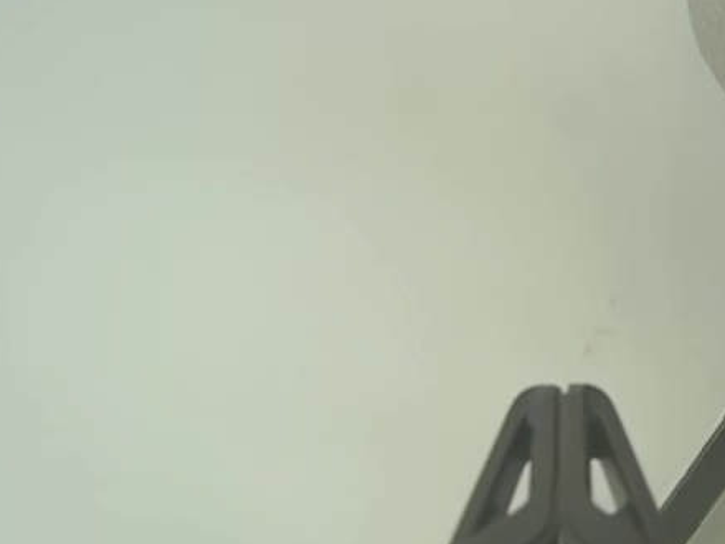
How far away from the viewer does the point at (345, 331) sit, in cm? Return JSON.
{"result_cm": 67.9}

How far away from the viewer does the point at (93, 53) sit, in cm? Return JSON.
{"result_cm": 59.9}

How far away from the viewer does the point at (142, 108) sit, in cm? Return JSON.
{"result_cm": 61.2}

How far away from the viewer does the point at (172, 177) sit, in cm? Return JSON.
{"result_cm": 63.1}

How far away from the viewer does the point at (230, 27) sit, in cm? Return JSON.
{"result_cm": 58.4}

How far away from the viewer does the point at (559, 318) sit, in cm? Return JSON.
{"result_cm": 66.2}

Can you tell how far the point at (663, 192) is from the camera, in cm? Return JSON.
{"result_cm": 60.8}

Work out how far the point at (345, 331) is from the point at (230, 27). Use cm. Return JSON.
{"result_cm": 23.2}

